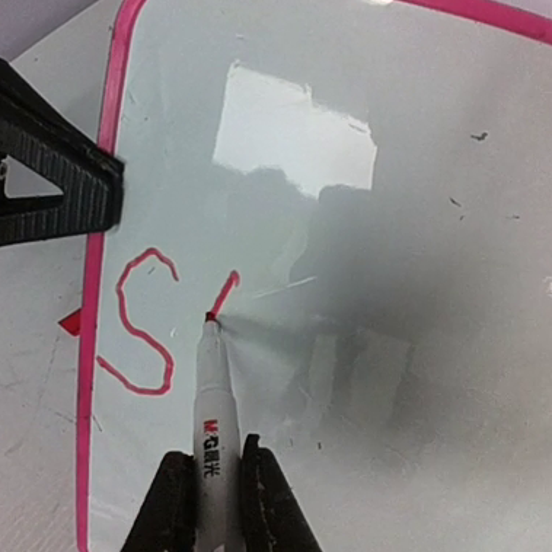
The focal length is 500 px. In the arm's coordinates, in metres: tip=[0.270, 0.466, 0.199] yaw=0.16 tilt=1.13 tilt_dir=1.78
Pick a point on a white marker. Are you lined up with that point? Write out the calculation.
White marker: at (217, 450)
Going straight down, the gripper lands at: (256, 521)
Error right in the image ≈ -0.001 m
Error up in the image ≈ 0.003 m
Image right, in the arm's axes = (cos(yaw), sin(yaw)) = (cos(0.16), sin(0.16)) = (0.987, 0.159)
Image up, in the arm's axes = (-sin(yaw), cos(yaw)) = (-0.159, 0.987)
Move = error right × image right + error up × image up = -0.001 × (0.987, 0.159) + 0.003 × (-0.159, 0.987) = (-0.001, 0.003) m
Goal = tip + move = (0.270, 0.466) + (-0.001, 0.003) = (0.269, 0.469) m
Length of the move = √((-0.001)² + 0.003²) = 0.003 m
Lined up (within 0.02 m)? 0.003 < 0.02, so yes
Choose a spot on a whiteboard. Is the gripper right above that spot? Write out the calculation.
Whiteboard: at (437, 178)
Going straight down, the gripper lands at: (256, 521)
Error right in the image ≈ 0.055 m
Error up in the image ≈ 0.062 m
Image right, in the arm's axes = (cos(yaw), sin(yaw)) = (cos(0.16), sin(0.16)) = (0.987, 0.159)
Image up, in the arm's axes = (-sin(yaw), cos(yaw)) = (-0.159, 0.987)
Move = error right × image right + error up × image up = 0.055 × (0.987, 0.159) + 0.062 × (-0.159, 0.987) = (0.044, 0.070) m
Goal = tip + move = (0.270, 0.466) + (0.044, 0.070) = (0.314, 0.536) m
Length of the move = √(0.044² + 0.070²) = 0.083 m
Lined up (within 0.02 m)? 0.083 ≥ 0.02, so no
